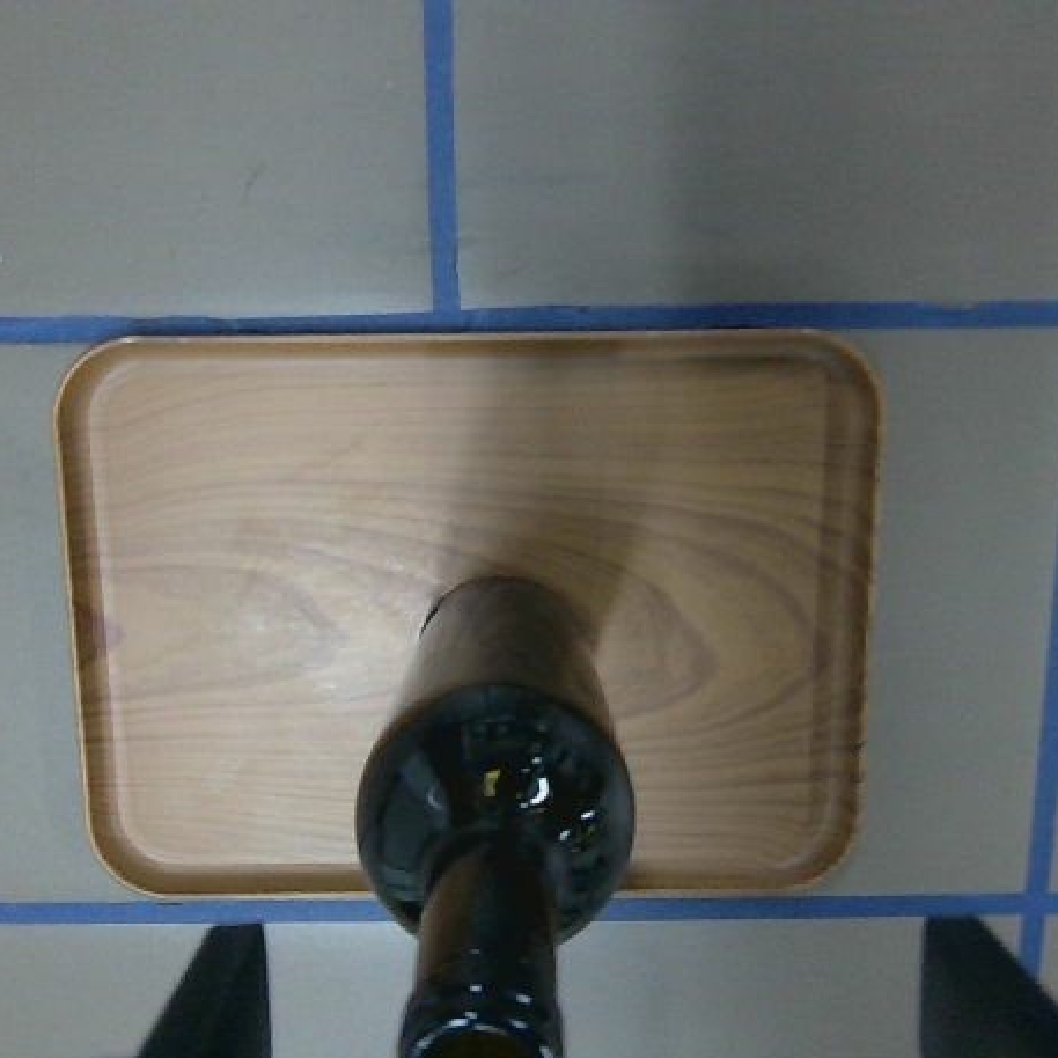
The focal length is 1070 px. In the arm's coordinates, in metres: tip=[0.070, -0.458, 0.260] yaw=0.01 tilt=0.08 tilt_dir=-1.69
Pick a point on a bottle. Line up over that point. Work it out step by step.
Bottle: pixel (494, 820)
Where the gripper would land: (557, 708)
Gap right in the picture ≈ -0.016 m
Gap up in the picture ≈ -0.019 m
Picture right, in the arm's axes = (cos(yaw), sin(yaw)) = (cos(0.01), sin(0.01)) = (1.000, 0.010)
Picture up, in the arm's axes = (-sin(yaw), cos(yaw)) = (-0.010, 1.000)
Move = gap right × picture right + gap up × picture up = -0.016 × (1.000, 0.010) + (-0.019) × (-0.010, 1.000) = (-0.016, -0.019) m
New position = tip + move = (0.070, -0.458) + (-0.016, -0.019) = (0.054, -0.477) m
Length of the move = √((-0.016)² + (-0.019)²) = 0.025 m
Lined up before moving (within 0.02 m)? 0.025 ≥ 0.02, so no
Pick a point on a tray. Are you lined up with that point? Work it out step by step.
Tray: pixel (274, 498)
Where the gripper would land: (557, 708)
Gap right in the picture ≈ -0.104 m
Gap up in the picture ≈ 0.034 m
Picture right, in the arm's axes = (cos(yaw), sin(yaw)) = (cos(0.01), sin(0.01)) = (1.000, 0.010)
Picture up, in the arm's axes = (-sin(yaw), cos(yaw)) = (-0.010, 1.000)
Move = gap right × picture right + gap up × picture up = -0.104 × (1.000, 0.010) + 0.034 × (-0.010, 1.000) = (-0.104, 0.033) m
New position = tip + move = (0.070, -0.458) + (-0.104, 0.033) = (-0.034, -0.425) m
Length of the move = √((-0.104)² + 0.033²) = 0.109 m
Lined up (within 0.02 m)? 0.109 ≥ 0.02, so no
